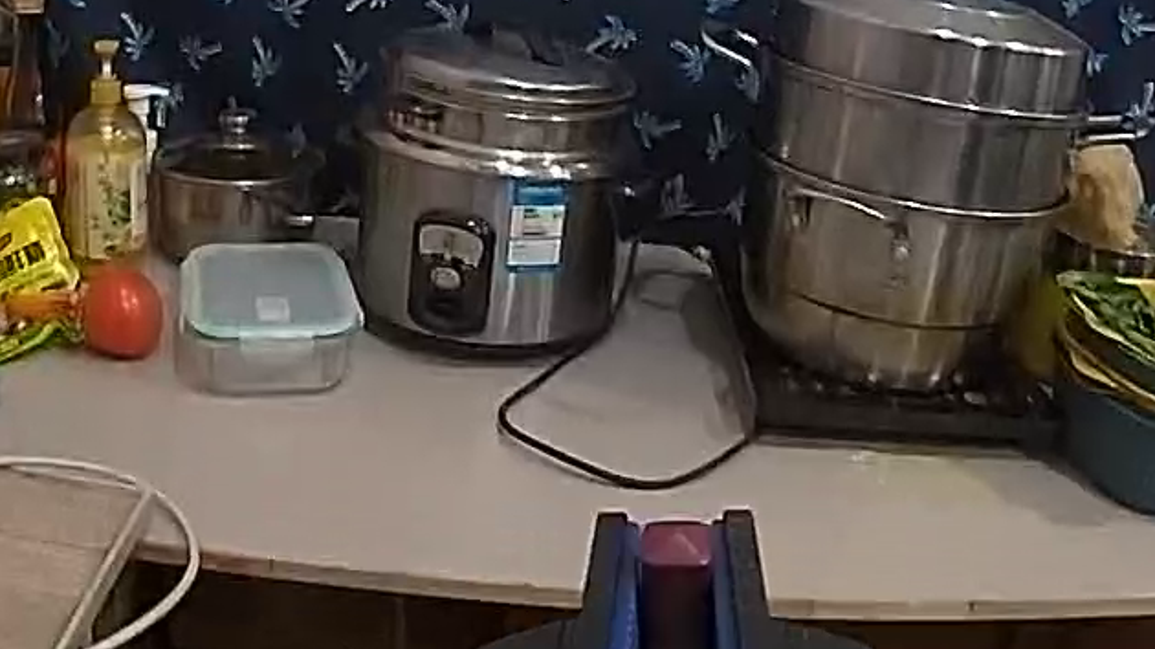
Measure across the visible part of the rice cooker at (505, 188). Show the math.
Actual span ≈ 22.4 cm
Edge pixels: (364, 178), (618, 196)
Span in the image = √((618 − 364)² + (196 − 178)²) = 255 px
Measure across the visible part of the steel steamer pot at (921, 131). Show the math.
Actual span ≈ 28.1 cm
Edge pixels: (747, 202), (1072, 153)
Span in the image = √((1072 − 747)² + (202 − 153)²) = 329 px
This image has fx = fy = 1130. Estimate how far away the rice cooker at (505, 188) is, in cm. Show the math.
Depth = focal length × actual span ÷ span in the image = 1130 × 22.4 ÷ 255 = 99.3 cm
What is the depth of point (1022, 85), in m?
0.864
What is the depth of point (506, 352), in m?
0.989
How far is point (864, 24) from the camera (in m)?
0.869
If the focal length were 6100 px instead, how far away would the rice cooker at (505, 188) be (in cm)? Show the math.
Depth = focal length × actual span ÷ span in the image = 6100 × 22.4 ÷ 255 = 535.8 cm
